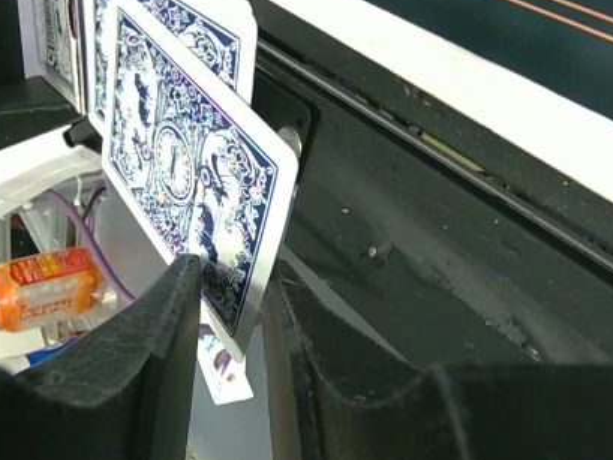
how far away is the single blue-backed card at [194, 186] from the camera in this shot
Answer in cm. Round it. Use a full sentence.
The distance between the lens and the single blue-backed card at [194, 186] is 14 cm.

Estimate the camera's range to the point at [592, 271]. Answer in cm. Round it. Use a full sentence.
The z-distance from the camera to the point at [592, 271] is 32 cm.

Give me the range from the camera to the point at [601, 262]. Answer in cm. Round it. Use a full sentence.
The point at [601, 262] appears at a camera distance of 32 cm.

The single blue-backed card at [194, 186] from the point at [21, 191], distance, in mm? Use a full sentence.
The point at [21, 191] lies at a distance from the single blue-backed card at [194, 186] of about 345 mm.

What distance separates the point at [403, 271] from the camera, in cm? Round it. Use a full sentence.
The point at [403, 271] appears at a camera distance of 41 cm.

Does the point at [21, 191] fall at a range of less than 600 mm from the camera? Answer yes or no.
Yes.

